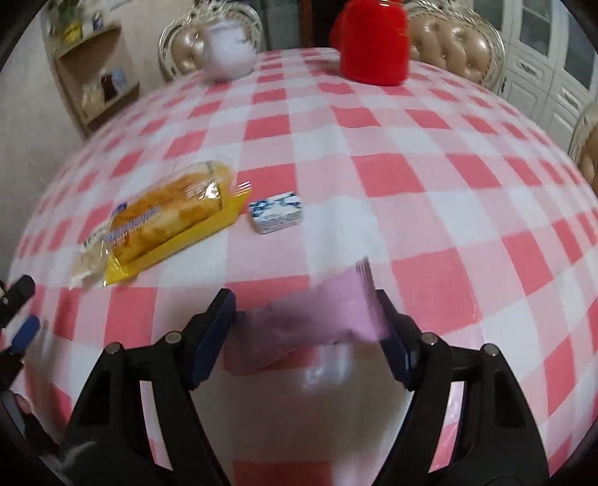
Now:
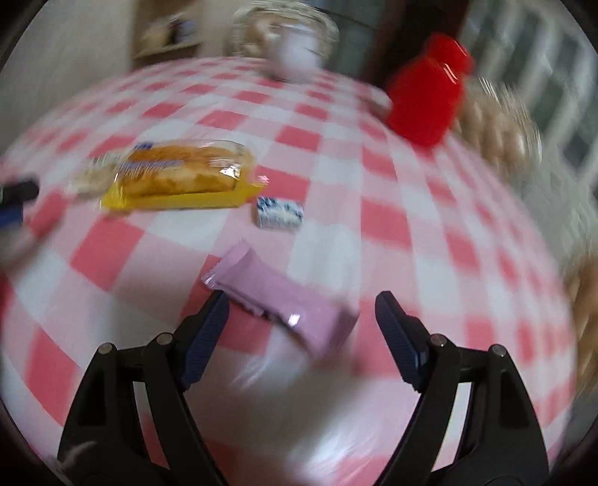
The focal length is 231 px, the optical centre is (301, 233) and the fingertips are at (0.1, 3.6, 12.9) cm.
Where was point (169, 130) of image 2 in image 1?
[139, 180]
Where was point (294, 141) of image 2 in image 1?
[262, 132]
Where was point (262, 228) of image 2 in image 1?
[266, 233]
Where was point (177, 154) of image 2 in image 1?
[153, 200]
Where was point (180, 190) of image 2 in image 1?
[170, 234]
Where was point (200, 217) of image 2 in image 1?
[201, 249]
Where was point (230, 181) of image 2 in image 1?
[213, 202]
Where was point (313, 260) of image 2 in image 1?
[328, 243]
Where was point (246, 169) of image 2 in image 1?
[223, 183]
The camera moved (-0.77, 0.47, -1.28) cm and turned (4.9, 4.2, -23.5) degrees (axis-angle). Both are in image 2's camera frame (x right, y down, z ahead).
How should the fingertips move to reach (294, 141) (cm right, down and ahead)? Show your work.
Same point in image 1: (262, 132)
Lens distortion: small
With the camera's turn undone = (262, 132) rotated by (-4.9, -4.2, 23.5) degrees = (285, 143)
Parallax in x = 285 - 294 = -9 px, too small to triangulate
Estimated depth ≈ 26.4 cm
Right of the camera ≈ -0.9 cm
Down from the camera ≈ -11.2 cm
From the fingertips = (right, down, depth) - fingertips = (-0.9, -11.2, 26.4) - (0.1, 3.6, 12.9) = (-1.0, -14.8, 13.5) cm
Between the fingers? no
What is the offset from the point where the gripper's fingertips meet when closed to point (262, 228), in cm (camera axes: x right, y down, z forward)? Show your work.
Same point in image 1: (266, 233)
Lens distortion: small
With the camera's turn undone = (266, 233) rotated by (-4.9, -4.2, 23.5) degrees = (248, 235)
Parallax in x = 248 - 262 = -14 px
Pixels from centre = 248 - 301 = -53 px
Depth = (focal length · move right - pixels from centre · move ahead) / parallax = (231 · (-0.77) - (-53) · (-1.28)) / (-14) = (-177.87 - 67.84) / (-14) = -245.71 / (-14) = 17.6 cm
Right of the camera = (x - centre x) · depth / focal length = (262 - 301) · 17.6 / 231 = -3.0 cm
Down from the camera = (y - centre y) · depth / focal length = (228 - 233) · 17.6 / 231 = -0.4 cm
From the fingertips = (right, down, depth) - fingertips = (-3.0, -0.4, 17.6) - (0.1, 3.6, 12.9) = (-3.1, -4.0, 4.7) cm
Between the fingers? no
